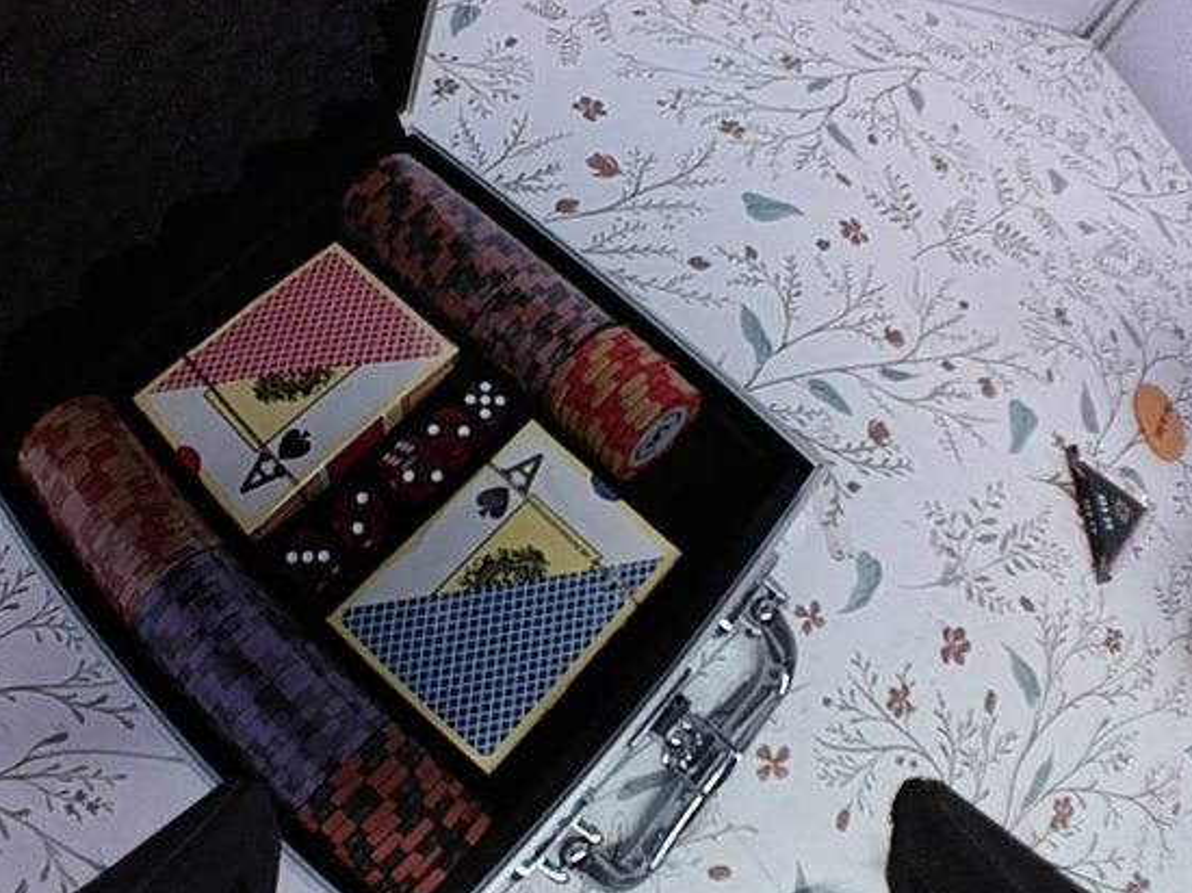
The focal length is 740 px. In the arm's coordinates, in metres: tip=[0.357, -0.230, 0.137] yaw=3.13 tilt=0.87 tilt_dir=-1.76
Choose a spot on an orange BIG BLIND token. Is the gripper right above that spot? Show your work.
Orange BIG BLIND token: at (1160, 423)
Spot straight below the gripper: (503, 793)
Offset right in the picture ≈ 0.371 m
Offset up in the picture ≈ 0.161 m
Picture right, in the arm's axes = (cos(yaw), sin(yaw)) = (cos(3.13), sin(3.13)) = (-1.000, 0.012)
Picture up, in the arm's axes = (-sin(yaw), cos(yaw)) = (-0.012, -1.000)
Move = offset right * picture right + offset up * picture up = 0.371 * (-1.000, 0.012) + 0.161 * (-0.012, -1.000) = (-0.373, -0.157) m
Target = tip + move = (0.357, -0.230) + (-0.373, -0.157) = (-0.016, -0.387) m
Distance to move = sqrt((-0.373)^2 + (-0.157)^2) = 0.405 m
Lined up (within 0.02 m)? 0.405 >= 0.02, so no
